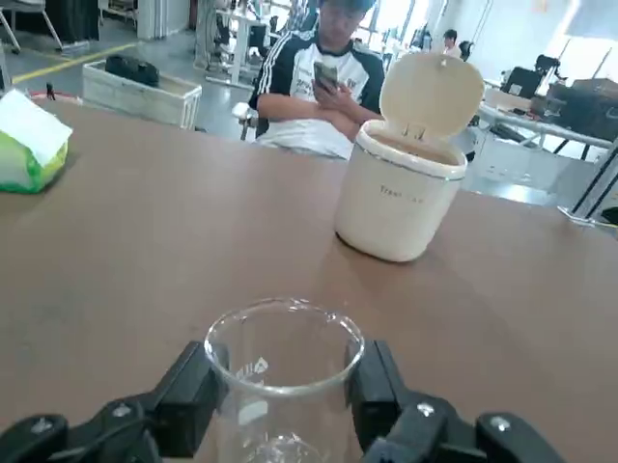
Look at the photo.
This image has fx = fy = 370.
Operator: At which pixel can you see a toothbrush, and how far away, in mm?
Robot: No toothbrush in view, so I can't say.
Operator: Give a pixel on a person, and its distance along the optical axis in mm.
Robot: (319, 92), 1232 mm
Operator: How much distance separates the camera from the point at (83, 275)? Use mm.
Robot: 324 mm from the camera.
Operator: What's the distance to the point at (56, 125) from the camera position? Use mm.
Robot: Estimated at 455 mm.
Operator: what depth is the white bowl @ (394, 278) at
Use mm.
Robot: I can't see the white bowl here.
